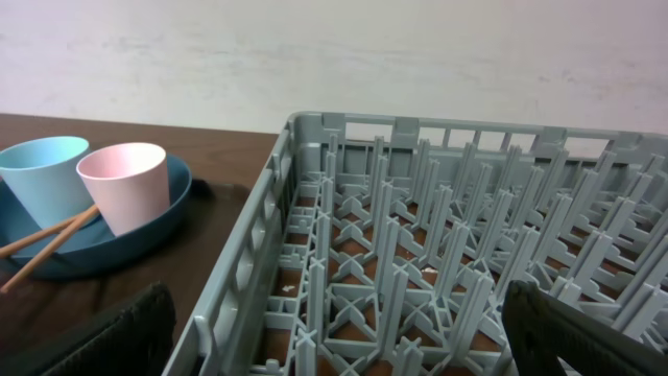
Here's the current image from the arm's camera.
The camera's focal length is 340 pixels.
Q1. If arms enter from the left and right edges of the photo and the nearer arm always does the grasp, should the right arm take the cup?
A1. no

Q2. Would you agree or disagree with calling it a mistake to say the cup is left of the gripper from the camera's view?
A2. disagree

